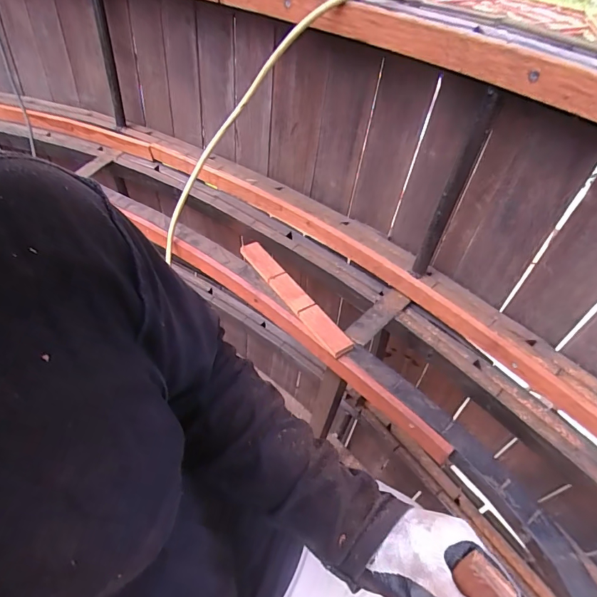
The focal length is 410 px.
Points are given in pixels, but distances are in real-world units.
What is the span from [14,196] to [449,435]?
18.40 inches

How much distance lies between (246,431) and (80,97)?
0.89 meters

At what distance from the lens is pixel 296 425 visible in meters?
0.37

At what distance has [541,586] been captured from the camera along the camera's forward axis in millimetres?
591

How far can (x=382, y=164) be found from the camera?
60.7 centimetres

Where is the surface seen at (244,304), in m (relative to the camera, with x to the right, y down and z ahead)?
(-0.122, 0.013, 0.910)

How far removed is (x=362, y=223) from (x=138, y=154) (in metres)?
0.49

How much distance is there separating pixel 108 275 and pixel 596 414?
1.693ft

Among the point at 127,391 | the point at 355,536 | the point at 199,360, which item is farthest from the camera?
the point at 199,360

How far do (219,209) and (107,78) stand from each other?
1.269ft

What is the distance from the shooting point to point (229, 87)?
0.70 metres

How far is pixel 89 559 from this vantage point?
0.18 meters

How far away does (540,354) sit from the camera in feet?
1.69

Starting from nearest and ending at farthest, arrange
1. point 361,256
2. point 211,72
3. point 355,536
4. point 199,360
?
1. point 355,536
2. point 199,360
3. point 361,256
4. point 211,72

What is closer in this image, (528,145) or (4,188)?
(4,188)

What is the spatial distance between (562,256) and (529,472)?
317 millimetres

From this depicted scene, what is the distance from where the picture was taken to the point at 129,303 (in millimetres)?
241

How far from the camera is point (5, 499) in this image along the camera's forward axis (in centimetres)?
16.1

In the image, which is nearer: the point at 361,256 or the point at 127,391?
the point at 127,391

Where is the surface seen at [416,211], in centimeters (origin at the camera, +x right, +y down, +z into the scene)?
(17.2, -12.7, 59.9)

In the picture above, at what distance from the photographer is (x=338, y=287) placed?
2.148 feet

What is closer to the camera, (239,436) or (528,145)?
(239,436)

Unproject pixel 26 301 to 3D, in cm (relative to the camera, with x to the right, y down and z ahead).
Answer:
(-12.4, 0.1, 18.5)
